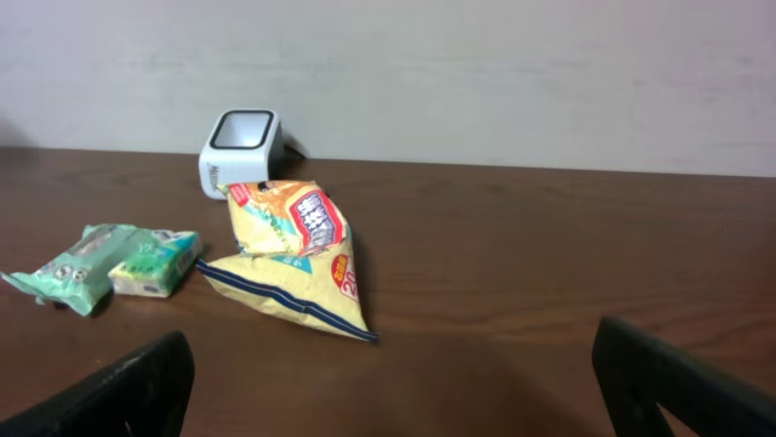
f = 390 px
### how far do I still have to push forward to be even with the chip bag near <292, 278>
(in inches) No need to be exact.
6in.

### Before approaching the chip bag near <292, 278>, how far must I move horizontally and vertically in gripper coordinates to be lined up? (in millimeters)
Left 66mm, then down 83mm.

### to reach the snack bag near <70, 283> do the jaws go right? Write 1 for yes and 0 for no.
0

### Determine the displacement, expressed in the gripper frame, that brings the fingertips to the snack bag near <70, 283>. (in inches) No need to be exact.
Left 10in, then down 4in, then forward 8in.

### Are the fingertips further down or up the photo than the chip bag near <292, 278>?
Down.

